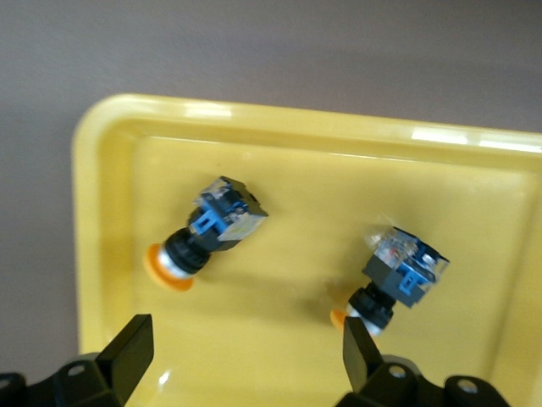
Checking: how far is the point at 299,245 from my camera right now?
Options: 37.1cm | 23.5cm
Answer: 23.5cm
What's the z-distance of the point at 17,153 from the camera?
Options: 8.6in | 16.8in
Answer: 8.6in
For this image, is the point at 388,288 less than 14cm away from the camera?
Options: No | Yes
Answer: No
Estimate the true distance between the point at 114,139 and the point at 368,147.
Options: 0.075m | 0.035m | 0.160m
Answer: 0.160m
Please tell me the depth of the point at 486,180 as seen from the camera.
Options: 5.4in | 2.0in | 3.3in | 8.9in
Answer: 8.9in
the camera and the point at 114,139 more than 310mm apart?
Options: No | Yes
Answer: No
